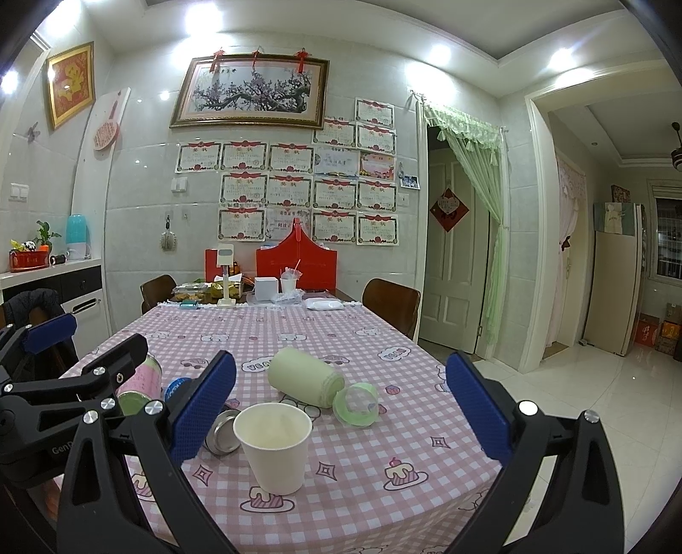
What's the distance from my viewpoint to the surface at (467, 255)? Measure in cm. It's roughly 221.5 cm from the lens.
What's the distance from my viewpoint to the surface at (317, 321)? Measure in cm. It's roughly 82.9 cm from the lens.
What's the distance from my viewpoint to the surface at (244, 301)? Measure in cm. It's roughly 103.3 cm from the lens.
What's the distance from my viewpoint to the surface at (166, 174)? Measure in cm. It's roughly 123.2 cm from the lens.
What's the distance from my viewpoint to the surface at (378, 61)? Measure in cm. It's roughly 144.8 cm from the lens.
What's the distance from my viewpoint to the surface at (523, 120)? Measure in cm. It's roughly 156.8 cm from the lens.
